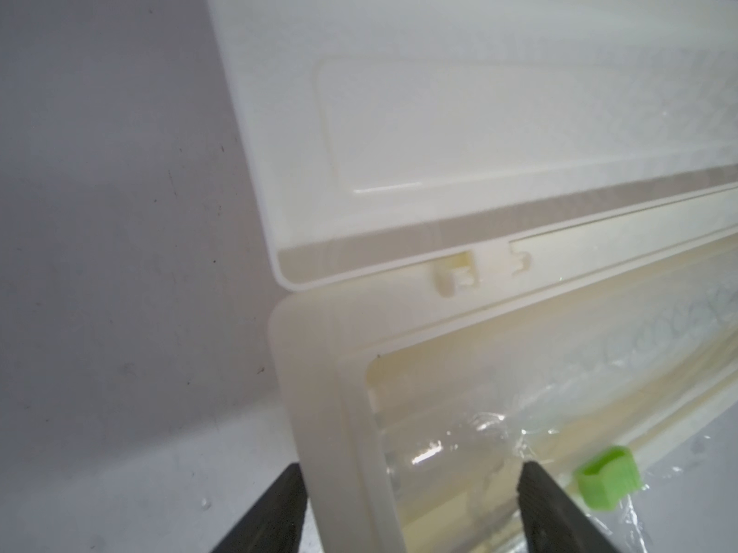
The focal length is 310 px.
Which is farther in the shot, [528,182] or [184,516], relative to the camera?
[184,516]

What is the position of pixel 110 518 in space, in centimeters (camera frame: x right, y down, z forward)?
(-10.0, 8.8, 12.2)

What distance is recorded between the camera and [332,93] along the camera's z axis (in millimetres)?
93

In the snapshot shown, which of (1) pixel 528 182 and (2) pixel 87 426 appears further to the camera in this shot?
(2) pixel 87 426

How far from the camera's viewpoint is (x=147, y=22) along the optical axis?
0.138 m

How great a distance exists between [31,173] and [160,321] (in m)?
0.068

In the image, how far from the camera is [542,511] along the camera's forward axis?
7.3 cm

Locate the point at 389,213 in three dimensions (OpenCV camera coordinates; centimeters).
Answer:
(0.6, -1.7, 9.1)

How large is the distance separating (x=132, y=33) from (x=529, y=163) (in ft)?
0.551

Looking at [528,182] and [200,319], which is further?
[200,319]

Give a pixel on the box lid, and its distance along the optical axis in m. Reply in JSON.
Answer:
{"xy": [455, 120], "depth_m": 0.094}

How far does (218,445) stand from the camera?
0.135 m

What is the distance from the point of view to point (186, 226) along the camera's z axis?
138 millimetres

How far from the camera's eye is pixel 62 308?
123 mm

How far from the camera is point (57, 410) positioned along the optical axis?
0.392 feet

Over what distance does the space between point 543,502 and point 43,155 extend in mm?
200

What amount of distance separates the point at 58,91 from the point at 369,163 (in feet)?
0.437

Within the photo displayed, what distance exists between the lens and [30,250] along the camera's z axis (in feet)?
0.397
